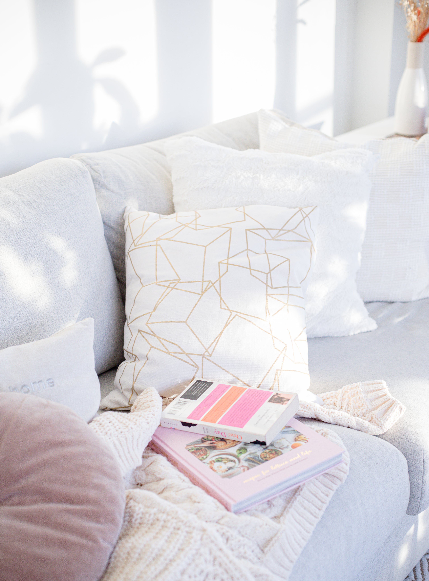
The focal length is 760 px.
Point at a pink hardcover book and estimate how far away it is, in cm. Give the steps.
Pixel: (249, 462)
Endpoints: (149, 444), (339, 462)
Apparent size = √((339 - 149)² + (462 - 444)²) = 191 px
True size ≈ 27.9 cm
Distance = focal length × true size / apparent size = 760 × 27.9 / 191 = 111.0 cm
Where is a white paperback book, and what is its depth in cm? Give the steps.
Pixel: (231, 411)
Endpoints: (164, 409), (294, 412)
Apparent size = √((294 - 164)² + (412 - 409)²) = 130 px
True size ≈ 20.3 cm
Distance = focal length × true size / apparent size = 760 × 20.3 / 130 = 118.7 cm
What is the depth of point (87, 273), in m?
1.356
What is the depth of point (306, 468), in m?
1.091
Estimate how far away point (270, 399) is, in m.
1.205
